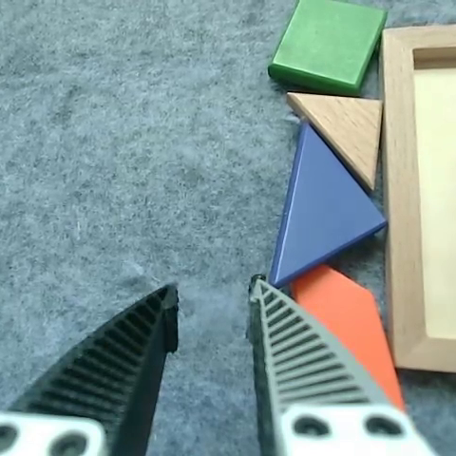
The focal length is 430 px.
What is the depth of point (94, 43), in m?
0.19
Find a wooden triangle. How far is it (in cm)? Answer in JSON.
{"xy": [348, 127], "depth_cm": 15.2}
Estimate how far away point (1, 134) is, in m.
0.19
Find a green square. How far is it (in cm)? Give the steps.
Position in the image: (329, 43)
Endpoints: (285, 31), (369, 60)
Span in pixels = sqrt((369 - 285)^2 + (60 - 31)^2) = 89 px
Actual span: about 3.4 cm
Distance = focal length * actual span / span in pixels = 430 * 3.4 / 89 = 16.4 cm
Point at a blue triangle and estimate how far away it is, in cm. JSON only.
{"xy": [321, 214], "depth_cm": 14.3}
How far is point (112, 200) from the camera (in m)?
0.17
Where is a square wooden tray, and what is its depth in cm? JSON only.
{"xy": [398, 208], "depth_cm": 14.3}
